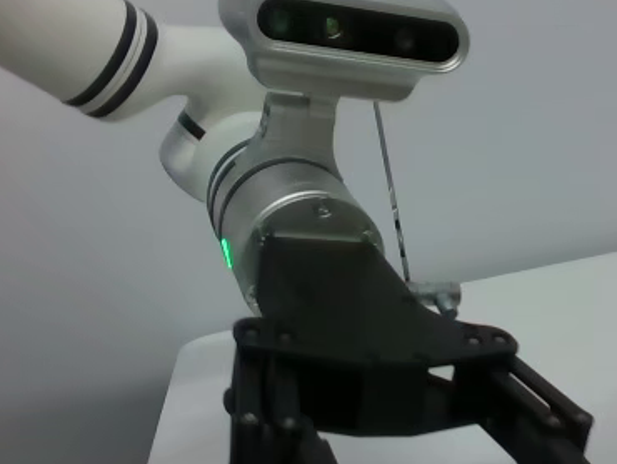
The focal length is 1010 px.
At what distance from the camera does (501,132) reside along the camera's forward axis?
82.1 cm

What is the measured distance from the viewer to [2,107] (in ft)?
2.613

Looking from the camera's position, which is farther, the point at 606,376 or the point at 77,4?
the point at 606,376

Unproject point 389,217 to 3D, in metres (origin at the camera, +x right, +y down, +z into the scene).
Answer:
(0.067, -0.012, 0.833)

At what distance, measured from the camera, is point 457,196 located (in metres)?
0.831

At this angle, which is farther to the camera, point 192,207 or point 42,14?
point 192,207

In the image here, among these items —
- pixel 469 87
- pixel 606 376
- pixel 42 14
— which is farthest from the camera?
pixel 469 87

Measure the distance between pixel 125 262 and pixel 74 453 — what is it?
0.168m

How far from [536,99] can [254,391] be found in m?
0.553

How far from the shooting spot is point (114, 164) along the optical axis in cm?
80.7

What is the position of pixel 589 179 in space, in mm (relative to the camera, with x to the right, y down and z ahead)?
(234, -44, 828)

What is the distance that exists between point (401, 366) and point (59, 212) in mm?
533

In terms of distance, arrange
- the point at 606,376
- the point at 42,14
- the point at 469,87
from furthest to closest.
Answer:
the point at 469,87, the point at 606,376, the point at 42,14

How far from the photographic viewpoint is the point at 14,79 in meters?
0.790

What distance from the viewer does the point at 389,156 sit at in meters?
0.823

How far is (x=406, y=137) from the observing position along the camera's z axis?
82.2 centimetres

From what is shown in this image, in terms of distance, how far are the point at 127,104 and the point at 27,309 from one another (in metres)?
0.339

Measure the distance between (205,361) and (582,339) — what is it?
0.287 meters

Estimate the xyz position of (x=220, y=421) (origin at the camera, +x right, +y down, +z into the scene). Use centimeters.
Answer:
(-5.6, 12.3, 66.5)

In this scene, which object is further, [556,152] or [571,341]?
[556,152]

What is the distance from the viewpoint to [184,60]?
1.790 feet

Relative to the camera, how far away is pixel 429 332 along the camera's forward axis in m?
0.356
